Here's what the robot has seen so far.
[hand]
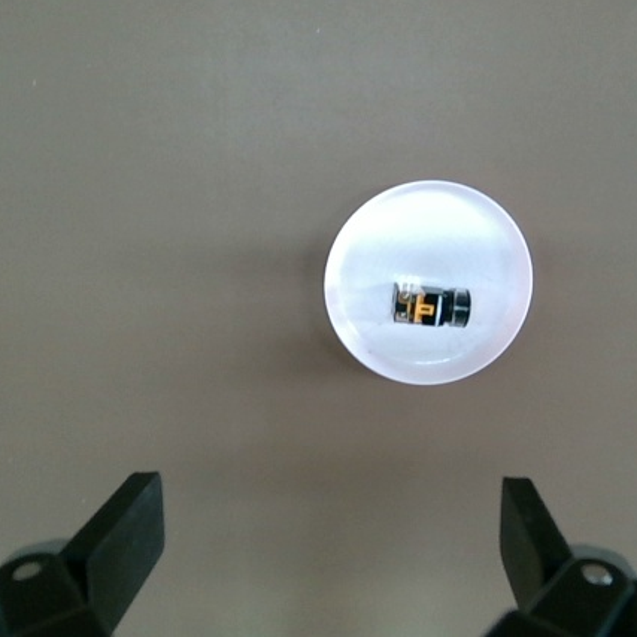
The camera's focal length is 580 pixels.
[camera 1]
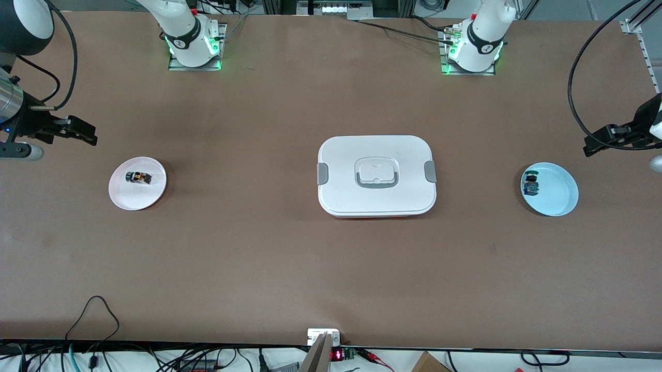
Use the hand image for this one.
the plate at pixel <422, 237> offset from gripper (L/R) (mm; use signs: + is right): +56
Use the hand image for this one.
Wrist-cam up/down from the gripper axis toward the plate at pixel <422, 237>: up
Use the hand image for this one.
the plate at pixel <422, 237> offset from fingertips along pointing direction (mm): 357
